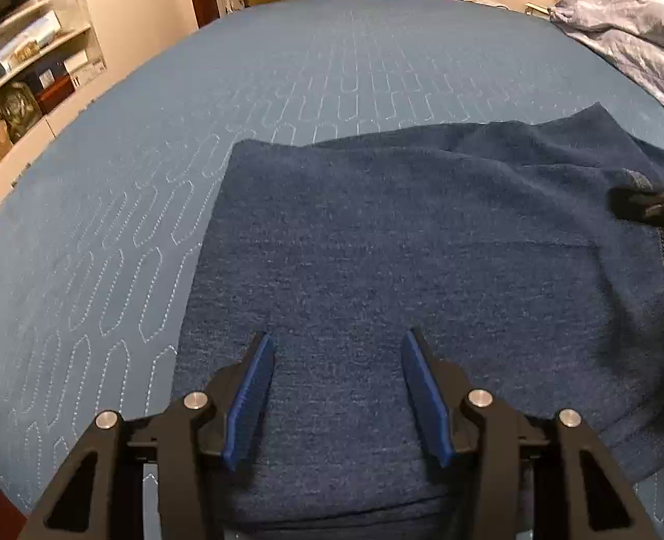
lens-to-jeans at pixel <418, 257> distance: 140 millimeters
lens-to-blue quilted bedspread at pixel <133, 190> distance: 204 millimeters
lens-to-pixel <227, 337> distance: 120 millimeters
lens-to-pixel <200, 481> distance: 50 millimeters
